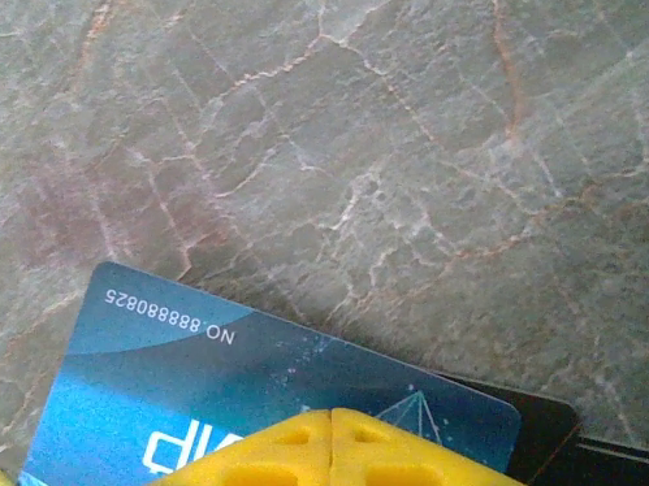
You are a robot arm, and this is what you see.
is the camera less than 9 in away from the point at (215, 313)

Yes.

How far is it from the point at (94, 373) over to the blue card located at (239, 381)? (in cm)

2.9 cm.

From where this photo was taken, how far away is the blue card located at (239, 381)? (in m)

0.097 m.

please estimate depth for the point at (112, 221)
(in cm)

13.2 cm.

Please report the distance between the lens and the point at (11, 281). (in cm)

15.3 cm.

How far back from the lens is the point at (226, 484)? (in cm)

6.9 cm.

